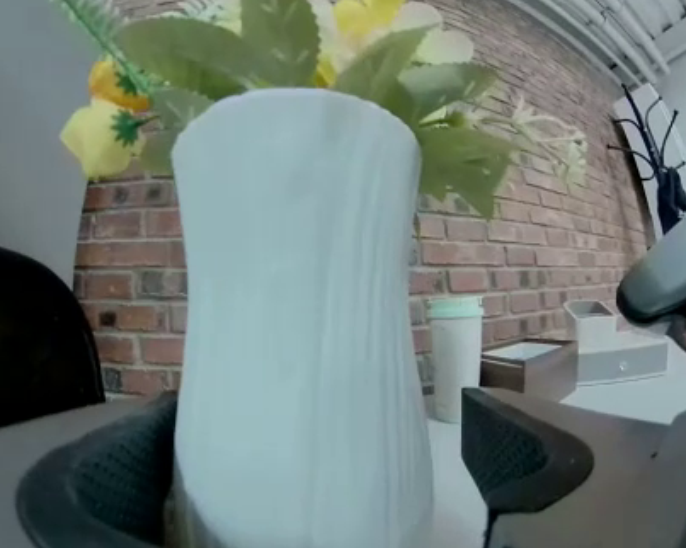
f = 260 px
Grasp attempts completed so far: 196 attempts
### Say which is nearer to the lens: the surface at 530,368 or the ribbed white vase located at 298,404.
ribbed white vase located at 298,404

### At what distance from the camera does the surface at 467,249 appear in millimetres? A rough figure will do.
575

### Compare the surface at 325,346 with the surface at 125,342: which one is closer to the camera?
surface at 325,346

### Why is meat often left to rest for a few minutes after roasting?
Resting lets the juices settle so that less runs out when the meat is cut.

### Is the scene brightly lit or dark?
Bright

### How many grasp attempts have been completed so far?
So far, 196 grasp attempts have been completed.

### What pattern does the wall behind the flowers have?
Rows of reddish bricks

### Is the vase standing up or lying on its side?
Standing upright

